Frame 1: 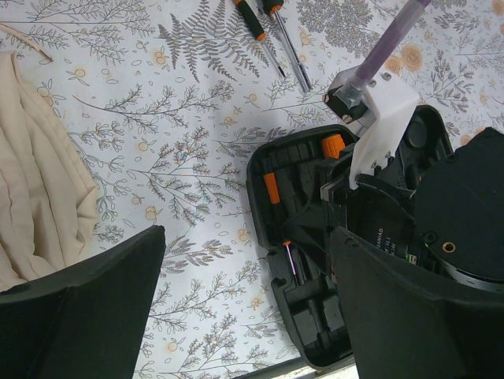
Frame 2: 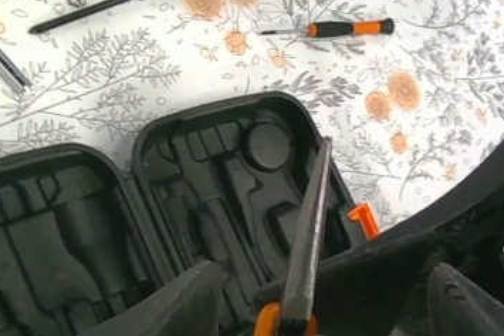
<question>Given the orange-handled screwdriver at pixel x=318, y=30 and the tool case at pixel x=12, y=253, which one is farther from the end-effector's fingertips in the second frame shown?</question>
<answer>orange-handled screwdriver</answer>
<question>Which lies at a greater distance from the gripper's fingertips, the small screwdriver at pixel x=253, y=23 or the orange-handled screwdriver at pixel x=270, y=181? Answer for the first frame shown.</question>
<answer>small screwdriver</answer>
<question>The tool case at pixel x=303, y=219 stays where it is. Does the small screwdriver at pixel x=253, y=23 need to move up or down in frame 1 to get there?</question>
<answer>down</answer>
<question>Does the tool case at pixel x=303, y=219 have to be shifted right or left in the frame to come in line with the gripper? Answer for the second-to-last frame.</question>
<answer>left</answer>
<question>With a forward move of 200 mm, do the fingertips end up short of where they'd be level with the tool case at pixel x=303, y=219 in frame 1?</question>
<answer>no</answer>
